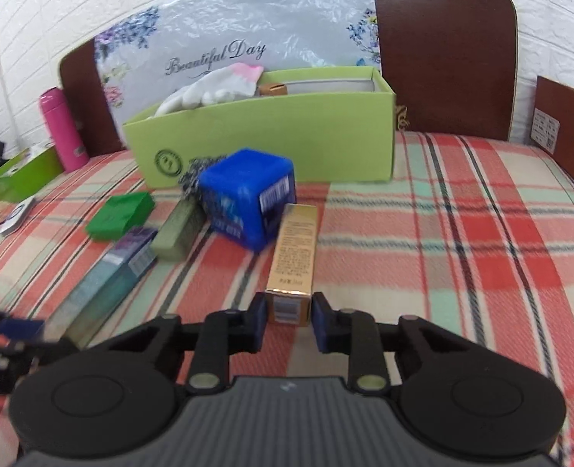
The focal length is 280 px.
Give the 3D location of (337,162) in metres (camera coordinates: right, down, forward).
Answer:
(0.046, -0.064, 0.253)

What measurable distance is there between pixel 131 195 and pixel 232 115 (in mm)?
141

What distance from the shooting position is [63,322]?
0.15m

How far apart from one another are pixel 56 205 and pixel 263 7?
430 mm

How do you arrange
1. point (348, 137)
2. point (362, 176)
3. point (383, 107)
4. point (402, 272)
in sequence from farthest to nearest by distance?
1. point (362, 176)
2. point (348, 137)
3. point (383, 107)
4. point (402, 272)

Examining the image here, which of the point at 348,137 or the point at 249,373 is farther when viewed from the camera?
the point at 348,137

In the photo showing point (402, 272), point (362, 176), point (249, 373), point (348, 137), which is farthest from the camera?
point (362, 176)

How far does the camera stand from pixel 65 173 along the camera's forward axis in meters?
0.48

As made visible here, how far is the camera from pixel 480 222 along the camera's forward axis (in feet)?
0.66

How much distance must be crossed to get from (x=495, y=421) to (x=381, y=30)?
1.309 feet

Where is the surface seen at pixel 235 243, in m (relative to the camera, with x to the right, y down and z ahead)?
(-0.041, 0.008, 0.222)

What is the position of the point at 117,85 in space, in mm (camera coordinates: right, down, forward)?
(-310, -268, 402)

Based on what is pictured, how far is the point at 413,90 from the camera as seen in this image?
328mm

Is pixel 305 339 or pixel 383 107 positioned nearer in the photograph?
pixel 305 339

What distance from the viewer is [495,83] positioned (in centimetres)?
27.8

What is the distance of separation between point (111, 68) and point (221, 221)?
16.85 inches

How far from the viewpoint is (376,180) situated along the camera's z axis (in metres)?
0.26

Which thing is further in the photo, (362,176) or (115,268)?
(362,176)

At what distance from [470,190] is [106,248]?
362 millimetres

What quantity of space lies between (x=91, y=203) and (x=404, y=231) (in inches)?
14.87

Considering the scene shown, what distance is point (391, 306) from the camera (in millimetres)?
163

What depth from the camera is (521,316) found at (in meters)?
0.13

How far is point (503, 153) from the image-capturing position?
0.27 meters
